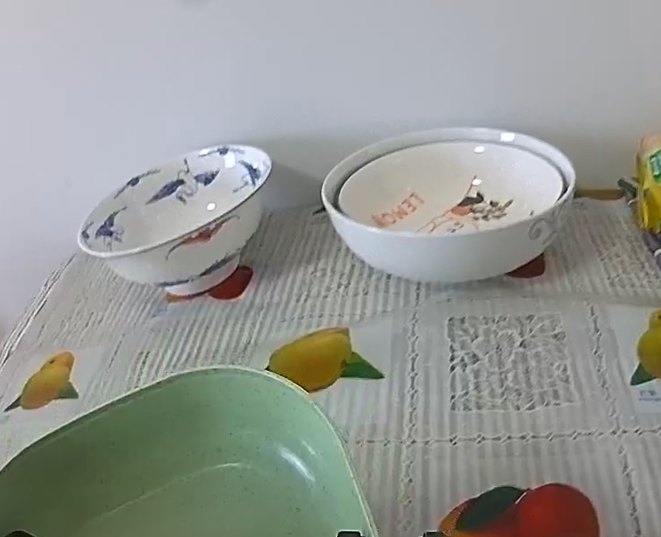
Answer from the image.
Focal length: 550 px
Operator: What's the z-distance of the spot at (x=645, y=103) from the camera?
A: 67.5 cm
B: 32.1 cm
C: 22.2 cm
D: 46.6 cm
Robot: D: 46.6 cm
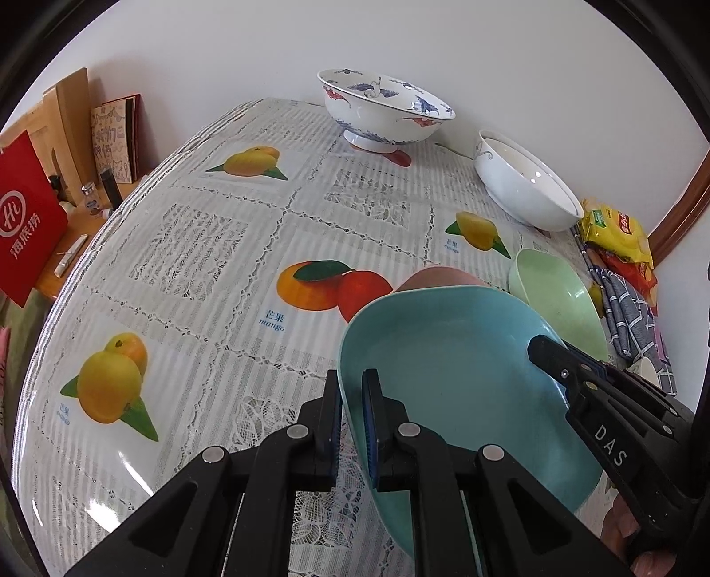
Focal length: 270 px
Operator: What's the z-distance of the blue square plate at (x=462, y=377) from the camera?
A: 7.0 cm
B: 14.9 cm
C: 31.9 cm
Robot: B: 14.9 cm
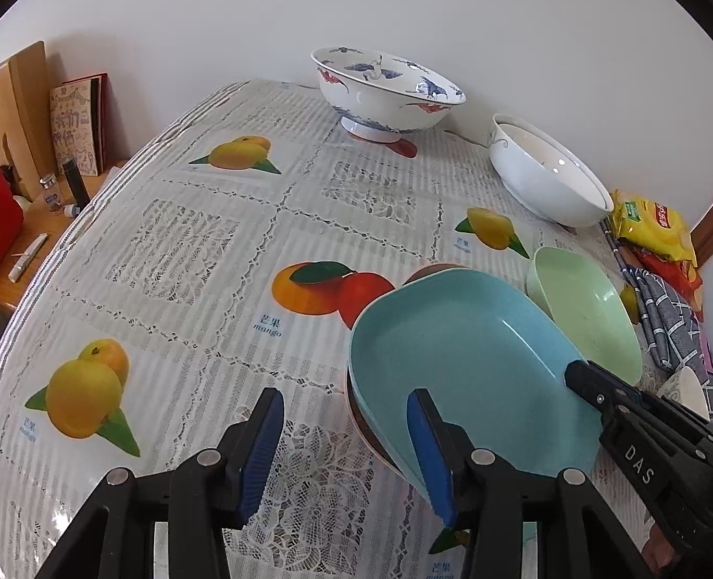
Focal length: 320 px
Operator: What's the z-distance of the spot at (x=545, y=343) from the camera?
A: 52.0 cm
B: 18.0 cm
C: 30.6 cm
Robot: B: 18.0 cm
